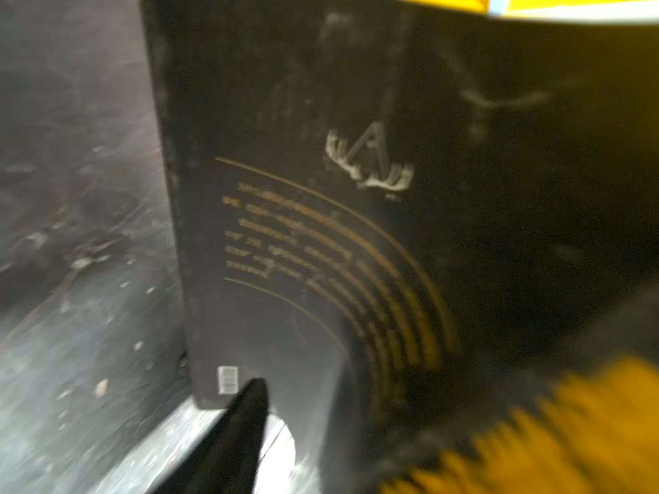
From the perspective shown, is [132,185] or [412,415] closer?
[412,415]

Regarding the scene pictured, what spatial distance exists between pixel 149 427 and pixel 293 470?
9.0 centimetres

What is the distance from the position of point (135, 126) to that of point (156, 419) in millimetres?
142

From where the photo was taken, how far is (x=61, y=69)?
101 mm

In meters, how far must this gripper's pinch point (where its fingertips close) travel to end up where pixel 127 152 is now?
0.130

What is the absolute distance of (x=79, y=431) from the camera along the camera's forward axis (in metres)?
0.128

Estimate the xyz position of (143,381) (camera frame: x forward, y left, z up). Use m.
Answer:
(0.150, 0.093, -0.064)

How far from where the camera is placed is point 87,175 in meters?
0.113

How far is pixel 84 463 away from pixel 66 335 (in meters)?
0.058

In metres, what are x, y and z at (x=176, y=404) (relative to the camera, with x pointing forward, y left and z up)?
(0.171, 0.088, -0.086)

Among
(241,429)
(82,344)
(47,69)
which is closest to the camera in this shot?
(241,429)

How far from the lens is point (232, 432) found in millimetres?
67

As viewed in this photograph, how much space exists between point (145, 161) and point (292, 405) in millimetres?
117

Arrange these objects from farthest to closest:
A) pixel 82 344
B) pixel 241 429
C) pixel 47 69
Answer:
1. pixel 82 344
2. pixel 47 69
3. pixel 241 429

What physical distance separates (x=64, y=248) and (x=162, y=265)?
0.039 metres

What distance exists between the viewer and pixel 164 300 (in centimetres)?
15.2

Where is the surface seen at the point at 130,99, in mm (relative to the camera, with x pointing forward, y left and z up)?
(121, 82, 58)

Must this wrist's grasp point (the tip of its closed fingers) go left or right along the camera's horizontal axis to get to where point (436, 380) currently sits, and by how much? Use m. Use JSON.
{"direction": "right", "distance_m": 0.019}

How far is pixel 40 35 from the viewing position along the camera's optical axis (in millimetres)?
96

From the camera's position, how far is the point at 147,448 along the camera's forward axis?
0.159m

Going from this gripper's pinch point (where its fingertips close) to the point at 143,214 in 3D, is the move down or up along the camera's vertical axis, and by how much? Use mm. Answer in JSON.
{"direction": "up", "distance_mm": 62}

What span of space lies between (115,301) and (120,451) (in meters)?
0.072

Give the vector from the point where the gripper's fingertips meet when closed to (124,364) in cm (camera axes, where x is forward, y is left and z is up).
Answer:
(4.4, 10.4, -0.4)

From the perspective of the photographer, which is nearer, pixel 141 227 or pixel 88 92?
pixel 88 92

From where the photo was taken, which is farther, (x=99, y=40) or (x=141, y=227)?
(x=141, y=227)

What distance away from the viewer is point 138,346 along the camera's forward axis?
0.144m

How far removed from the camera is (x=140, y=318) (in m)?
0.142
